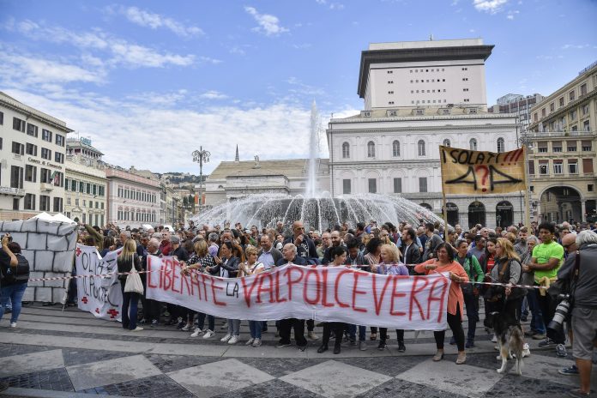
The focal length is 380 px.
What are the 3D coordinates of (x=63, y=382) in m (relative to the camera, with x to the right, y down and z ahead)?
(-2.94, 2.29, 4.81)

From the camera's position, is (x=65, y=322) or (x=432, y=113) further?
(x=432, y=113)

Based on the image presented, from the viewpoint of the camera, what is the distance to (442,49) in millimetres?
74250

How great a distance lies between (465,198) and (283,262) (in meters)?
53.4

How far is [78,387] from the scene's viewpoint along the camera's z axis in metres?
4.66

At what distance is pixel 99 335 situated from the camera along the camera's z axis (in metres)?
6.89

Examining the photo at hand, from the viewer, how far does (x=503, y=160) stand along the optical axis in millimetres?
9211

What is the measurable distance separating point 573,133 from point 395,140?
2632 cm

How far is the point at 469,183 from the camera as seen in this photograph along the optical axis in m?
9.41

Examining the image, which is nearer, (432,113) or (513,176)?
(513,176)

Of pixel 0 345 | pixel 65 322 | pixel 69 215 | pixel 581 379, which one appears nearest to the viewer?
pixel 581 379

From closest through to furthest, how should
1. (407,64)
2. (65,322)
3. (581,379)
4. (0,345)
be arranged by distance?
(581,379), (0,345), (65,322), (407,64)

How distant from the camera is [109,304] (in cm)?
819

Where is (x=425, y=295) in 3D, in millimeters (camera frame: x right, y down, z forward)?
(1904, 1452, 5781)

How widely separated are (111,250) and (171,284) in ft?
7.93

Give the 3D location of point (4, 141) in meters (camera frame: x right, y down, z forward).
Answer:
(-31.93, -6.20, 41.75)

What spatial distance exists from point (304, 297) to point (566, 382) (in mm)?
3565

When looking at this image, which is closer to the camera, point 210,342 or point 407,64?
point 210,342

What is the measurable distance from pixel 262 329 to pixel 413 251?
3365 mm

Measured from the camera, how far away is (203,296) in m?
6.93

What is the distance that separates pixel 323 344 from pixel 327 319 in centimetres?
40

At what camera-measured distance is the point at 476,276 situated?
6.38 metres

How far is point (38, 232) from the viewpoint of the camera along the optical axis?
31.0 ft
